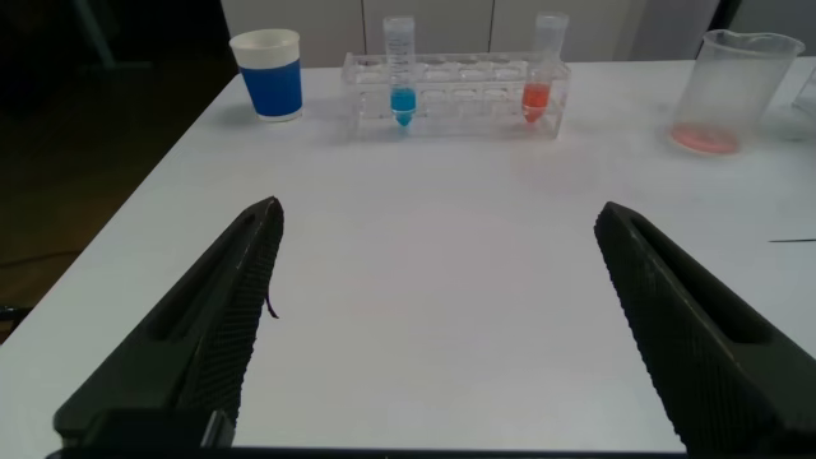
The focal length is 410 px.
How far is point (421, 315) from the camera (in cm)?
28.1
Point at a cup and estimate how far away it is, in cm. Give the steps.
Location: (268, 80)
Edge pixels: (264, 29), (268, 120)
Size in the image = √((268 − 264)² + (120 − 29)²) = 91 px
True size ≈ 10.7 cm
Distance = focal length × true size ÷ size in the image = 410 × 10.7 ÷ 91 = 48.2 cm
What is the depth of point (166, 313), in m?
0.078
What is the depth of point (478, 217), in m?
0.360
